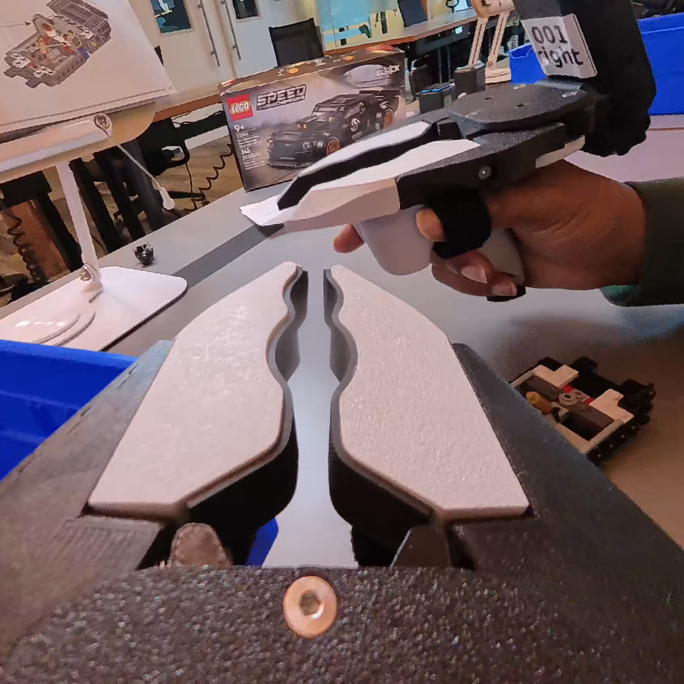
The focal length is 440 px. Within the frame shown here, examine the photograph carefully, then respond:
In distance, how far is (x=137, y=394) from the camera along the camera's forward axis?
0.080m

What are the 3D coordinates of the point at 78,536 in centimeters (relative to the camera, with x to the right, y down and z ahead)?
(-3.6, 2.5, 5.9)

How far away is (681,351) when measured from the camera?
256 mm

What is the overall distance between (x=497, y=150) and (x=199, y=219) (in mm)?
493

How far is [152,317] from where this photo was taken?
384 millimetres

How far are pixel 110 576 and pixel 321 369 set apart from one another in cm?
23.6

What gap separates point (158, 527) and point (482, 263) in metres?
0.205

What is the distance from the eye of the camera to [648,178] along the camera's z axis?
1.453 feet

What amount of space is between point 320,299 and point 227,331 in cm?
26.7

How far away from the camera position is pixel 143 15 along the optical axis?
402.5cm

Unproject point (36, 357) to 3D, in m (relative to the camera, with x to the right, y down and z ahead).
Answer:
(-0.121, 0.005, 0.167)

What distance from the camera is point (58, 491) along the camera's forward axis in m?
0.064

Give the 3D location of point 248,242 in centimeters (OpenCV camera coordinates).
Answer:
(-11.0, -11.7, 48.8)

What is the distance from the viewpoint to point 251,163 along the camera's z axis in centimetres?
62.1

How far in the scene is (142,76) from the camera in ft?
1.114

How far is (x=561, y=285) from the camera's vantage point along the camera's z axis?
0.253 meters
